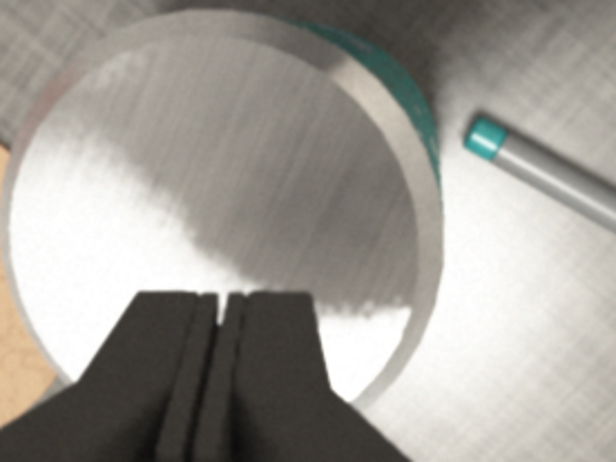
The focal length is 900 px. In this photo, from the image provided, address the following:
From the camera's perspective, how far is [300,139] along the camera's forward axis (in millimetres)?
137

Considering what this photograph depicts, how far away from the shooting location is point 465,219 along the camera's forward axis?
0.809ft

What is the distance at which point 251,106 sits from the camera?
0.449ft

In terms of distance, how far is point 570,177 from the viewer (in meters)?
0.23

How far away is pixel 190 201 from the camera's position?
5.56 inches

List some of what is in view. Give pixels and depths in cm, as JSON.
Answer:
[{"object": "can", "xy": [228, 188], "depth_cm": 14.0}, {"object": "pen", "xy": [601, 204], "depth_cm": 23.1}]

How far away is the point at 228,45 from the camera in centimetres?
13.6
